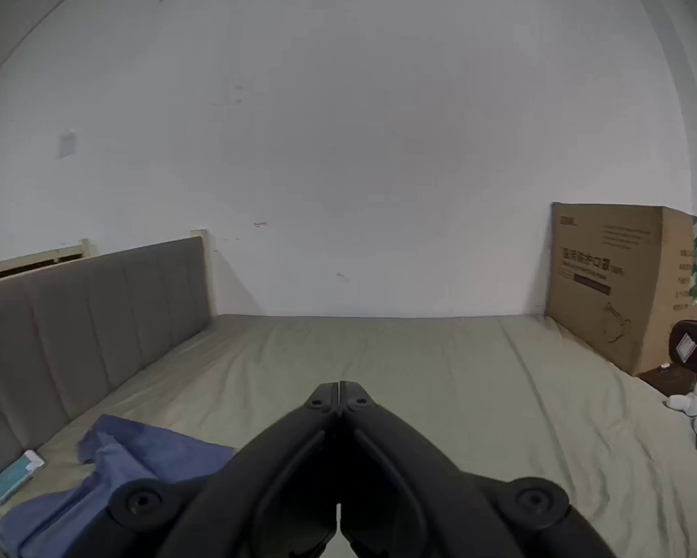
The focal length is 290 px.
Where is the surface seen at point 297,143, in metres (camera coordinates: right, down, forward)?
(-0.198, -0.535, 1.032)

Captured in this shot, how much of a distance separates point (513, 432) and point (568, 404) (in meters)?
0.192

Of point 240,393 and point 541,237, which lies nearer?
point 240,393

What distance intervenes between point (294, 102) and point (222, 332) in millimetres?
944

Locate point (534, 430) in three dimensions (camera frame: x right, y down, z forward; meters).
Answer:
(0.386, 0.314, 0.461)

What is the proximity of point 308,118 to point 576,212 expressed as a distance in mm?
1122

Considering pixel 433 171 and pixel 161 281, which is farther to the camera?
pixel 433 171

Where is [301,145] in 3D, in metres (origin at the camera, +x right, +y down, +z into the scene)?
(-0.182, -0.524, 1.034)

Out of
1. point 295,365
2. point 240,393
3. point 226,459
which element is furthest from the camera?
point 295,365

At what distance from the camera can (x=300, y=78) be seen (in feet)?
3.163

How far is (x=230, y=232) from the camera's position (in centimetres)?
113.1

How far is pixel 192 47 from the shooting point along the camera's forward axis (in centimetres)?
92.7

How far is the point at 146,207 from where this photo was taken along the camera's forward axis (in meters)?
1.127

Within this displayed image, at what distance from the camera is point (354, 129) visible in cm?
100.7

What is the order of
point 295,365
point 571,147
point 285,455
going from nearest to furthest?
point 285,455
point 295,365
point 571,147

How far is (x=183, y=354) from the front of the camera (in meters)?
0.800

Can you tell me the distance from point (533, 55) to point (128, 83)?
6.612ft

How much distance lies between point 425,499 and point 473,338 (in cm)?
97.5

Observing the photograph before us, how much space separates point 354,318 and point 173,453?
0.834m

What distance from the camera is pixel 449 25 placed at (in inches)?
33.65

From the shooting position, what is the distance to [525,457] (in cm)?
39.6

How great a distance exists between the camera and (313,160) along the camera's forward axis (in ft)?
3.429

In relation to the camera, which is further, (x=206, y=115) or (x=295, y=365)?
(x=206, y=115)
